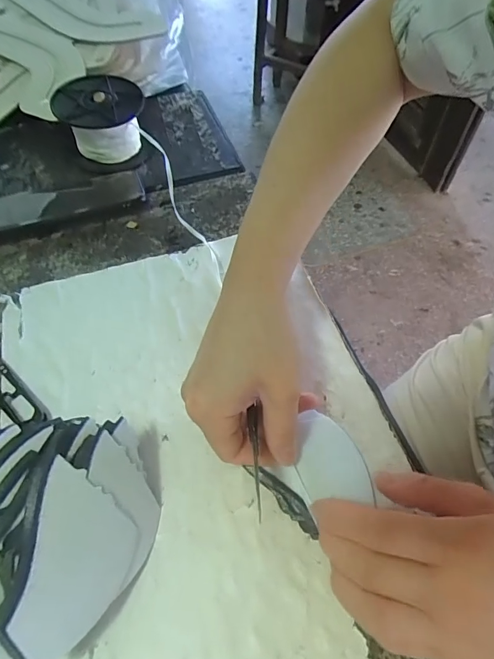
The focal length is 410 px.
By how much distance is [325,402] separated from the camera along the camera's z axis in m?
0.297

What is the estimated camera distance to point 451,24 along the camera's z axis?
22.9cm

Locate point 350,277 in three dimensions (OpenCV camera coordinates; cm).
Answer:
(34.5, -17.3, 137.1)

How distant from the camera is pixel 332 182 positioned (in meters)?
0.278

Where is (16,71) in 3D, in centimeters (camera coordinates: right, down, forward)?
(-29.0, -32.5, 51.6)

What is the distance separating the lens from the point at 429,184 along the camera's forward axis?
1.624 meters

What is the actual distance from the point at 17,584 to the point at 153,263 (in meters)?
0.258

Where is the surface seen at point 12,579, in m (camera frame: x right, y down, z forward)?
(-0.112, 0.119, 0.196)

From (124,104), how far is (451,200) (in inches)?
60.58

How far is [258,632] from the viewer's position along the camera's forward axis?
224 millimetres

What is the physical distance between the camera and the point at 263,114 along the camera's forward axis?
2.172m

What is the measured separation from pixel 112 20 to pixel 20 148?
0.776 feet

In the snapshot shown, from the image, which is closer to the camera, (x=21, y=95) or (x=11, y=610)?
(x=11, y=610)

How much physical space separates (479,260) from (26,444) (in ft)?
5.047

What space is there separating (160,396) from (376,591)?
0.597 ft

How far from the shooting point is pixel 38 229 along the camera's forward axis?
15.69 inches

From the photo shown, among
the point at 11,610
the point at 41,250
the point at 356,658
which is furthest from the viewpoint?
the point at 41,250

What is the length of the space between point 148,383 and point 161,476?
71mm

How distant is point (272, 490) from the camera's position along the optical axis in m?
0.262

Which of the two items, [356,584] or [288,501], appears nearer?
[356,584]

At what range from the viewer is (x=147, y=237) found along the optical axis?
0.397 metres

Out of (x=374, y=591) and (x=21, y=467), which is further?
(x=21, y=467)

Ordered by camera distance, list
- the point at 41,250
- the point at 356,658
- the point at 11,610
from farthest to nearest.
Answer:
the point at 41,250 → the point at 356,658 → the point at 11,610
